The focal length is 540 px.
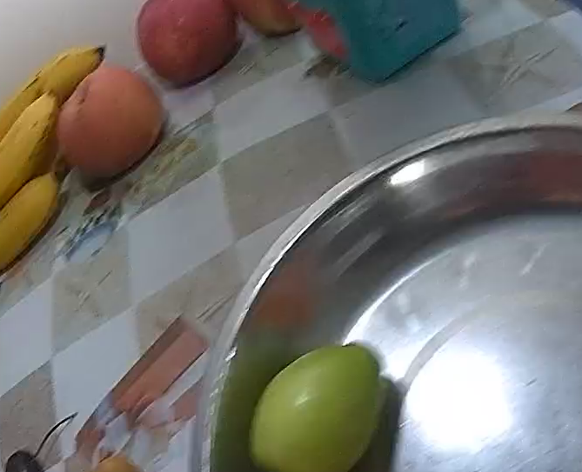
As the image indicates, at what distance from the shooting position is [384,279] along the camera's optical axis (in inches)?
8.25

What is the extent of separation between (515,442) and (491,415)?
13 mm

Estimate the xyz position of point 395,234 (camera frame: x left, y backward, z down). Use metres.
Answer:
(-0.041, -0.210, -0.001)

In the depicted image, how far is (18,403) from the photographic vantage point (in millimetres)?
289

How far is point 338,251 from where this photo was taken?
20.9 centimetres

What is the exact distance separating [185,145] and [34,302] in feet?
0.463

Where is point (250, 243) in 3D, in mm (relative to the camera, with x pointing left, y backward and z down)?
(19, -259, 3)

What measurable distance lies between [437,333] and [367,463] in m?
0.056

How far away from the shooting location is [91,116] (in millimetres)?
318

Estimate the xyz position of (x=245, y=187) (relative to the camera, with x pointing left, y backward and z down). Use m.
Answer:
(0.025, -0.283, -0.026)

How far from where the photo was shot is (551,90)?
0.234 metres

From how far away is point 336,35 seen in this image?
10.80 inches

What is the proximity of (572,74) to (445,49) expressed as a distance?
7.6 centimetres

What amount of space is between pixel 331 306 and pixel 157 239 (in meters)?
0.129

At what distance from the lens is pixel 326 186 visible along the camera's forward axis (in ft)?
0.846

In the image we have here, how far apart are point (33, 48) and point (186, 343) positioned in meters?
0.329

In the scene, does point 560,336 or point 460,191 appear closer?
point 560,336

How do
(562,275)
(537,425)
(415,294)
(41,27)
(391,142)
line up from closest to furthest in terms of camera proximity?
(537,425) < (562,275) < (415,294) < (391,142) < (41,27)

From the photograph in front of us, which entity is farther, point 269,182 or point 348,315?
point 269,182

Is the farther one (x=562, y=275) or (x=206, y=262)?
(x=206, y=262)

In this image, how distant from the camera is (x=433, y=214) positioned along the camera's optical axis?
0.208m

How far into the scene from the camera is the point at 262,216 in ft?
0.872

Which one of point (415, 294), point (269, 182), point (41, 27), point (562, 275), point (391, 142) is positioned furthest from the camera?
point (41, 27)
